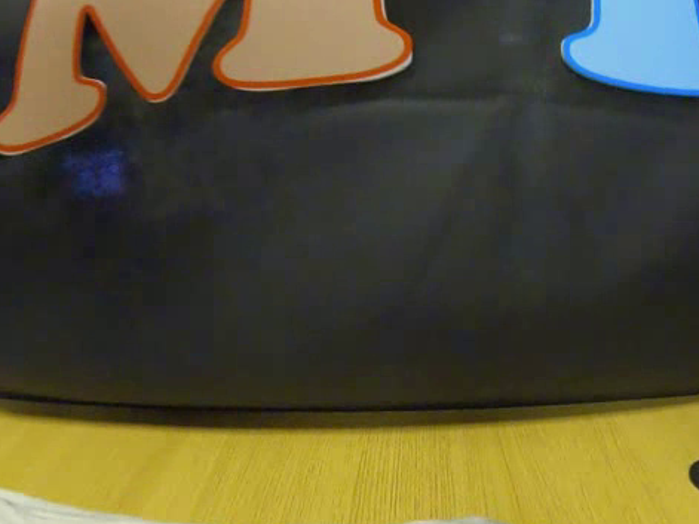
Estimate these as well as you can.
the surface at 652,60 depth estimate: 32.0 cm
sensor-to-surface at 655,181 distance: 34.3 cm
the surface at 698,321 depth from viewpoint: 37.3 cm
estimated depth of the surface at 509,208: 36.4 cm
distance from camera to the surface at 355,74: 35.0 cm
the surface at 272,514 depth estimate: 32.2 cm
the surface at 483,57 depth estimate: 33.9 cm
